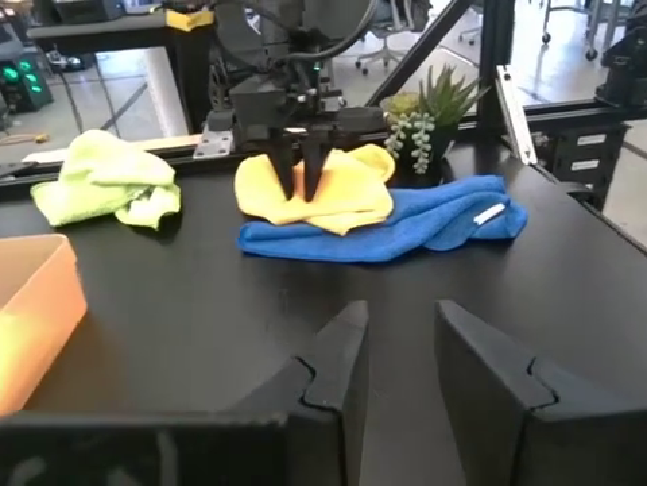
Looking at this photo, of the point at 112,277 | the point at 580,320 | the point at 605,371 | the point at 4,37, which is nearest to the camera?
the point at 605,371

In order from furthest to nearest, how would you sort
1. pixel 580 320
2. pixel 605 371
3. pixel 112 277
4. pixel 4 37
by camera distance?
pixel 4 37
pixel 112 277
pixel 580 320
pixel 605 371

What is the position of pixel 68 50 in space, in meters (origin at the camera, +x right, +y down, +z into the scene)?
(-0.644, -0.487, 1.162)

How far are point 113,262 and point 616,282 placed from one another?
47.5 centimetres

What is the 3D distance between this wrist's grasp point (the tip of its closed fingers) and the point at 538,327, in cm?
25.7

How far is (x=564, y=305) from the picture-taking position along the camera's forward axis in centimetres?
33.2

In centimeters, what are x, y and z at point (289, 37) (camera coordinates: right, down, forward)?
(-3.0, -18.3, 39.3)

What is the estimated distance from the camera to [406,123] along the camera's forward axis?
21.46 inches

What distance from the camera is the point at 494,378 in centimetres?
6.6

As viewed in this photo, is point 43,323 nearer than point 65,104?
Yes

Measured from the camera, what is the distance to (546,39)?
4.493 metres

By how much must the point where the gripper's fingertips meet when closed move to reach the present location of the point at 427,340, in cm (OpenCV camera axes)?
(5.9, 5.3, 21.3)

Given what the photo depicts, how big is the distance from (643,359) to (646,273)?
0.108 m

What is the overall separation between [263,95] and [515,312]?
27.9cm

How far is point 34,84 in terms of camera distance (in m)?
4.400

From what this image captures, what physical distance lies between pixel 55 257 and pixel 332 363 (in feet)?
1.152

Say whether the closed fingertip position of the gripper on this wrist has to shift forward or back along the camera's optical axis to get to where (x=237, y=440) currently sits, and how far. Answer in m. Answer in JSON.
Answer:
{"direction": "back", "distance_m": 0.072}

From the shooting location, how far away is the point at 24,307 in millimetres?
318

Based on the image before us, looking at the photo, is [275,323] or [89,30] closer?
[275,323]

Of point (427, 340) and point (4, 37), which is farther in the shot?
point (4, 37)

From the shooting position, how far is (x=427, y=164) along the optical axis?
1.834ft

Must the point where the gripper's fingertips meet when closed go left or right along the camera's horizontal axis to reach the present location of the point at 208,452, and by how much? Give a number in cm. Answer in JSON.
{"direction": "left", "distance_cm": 2.9}

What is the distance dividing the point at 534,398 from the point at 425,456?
215 millimetres

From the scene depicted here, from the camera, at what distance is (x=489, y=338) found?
0.263 feet

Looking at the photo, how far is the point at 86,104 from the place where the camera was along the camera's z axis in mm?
4270

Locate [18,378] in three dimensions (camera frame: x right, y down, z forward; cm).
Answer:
(-20.3, 9.1, 30.7)

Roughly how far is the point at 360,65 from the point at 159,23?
3807 millimetres
